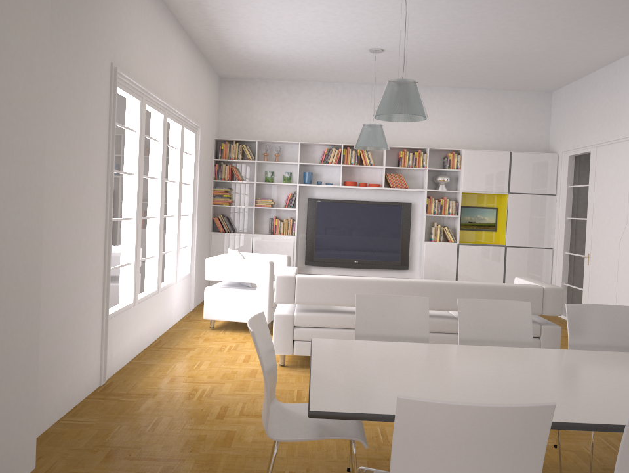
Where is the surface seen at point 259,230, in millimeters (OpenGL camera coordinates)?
(-889, 91, -9380)

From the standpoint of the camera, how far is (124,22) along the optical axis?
4.74 metres

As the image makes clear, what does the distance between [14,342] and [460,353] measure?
2294 mm

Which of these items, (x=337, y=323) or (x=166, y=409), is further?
(x=337, y=323)

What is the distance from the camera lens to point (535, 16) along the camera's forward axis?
230 inches

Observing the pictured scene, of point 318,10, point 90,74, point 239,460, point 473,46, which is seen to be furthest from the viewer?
point 473,46

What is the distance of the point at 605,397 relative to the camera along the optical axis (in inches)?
98.3

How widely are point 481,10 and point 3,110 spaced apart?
4660 millimetres

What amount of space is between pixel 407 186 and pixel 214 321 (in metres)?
3.91

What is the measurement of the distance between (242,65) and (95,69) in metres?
4.49

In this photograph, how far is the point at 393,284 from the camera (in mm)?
5278

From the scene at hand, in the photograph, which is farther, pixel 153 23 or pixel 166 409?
pixel 153 23

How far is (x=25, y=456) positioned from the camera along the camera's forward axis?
3.06 metres

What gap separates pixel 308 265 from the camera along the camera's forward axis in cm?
932

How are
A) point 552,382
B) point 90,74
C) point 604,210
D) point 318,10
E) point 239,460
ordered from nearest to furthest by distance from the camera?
point 552,382 < point 239,460 < point 90,74 < point 318,10 < point 604,210

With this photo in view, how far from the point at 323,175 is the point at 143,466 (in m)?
6.56

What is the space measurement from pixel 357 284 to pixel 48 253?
2.65 m

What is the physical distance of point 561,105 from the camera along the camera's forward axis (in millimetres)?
8986

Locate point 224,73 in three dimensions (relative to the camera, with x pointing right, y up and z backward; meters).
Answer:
(-1.40, 2.54, -9.01)

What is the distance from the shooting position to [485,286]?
5.28 metres

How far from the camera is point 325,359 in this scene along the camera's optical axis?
2.93 m

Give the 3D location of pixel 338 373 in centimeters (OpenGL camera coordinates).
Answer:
(11, -63, -268)
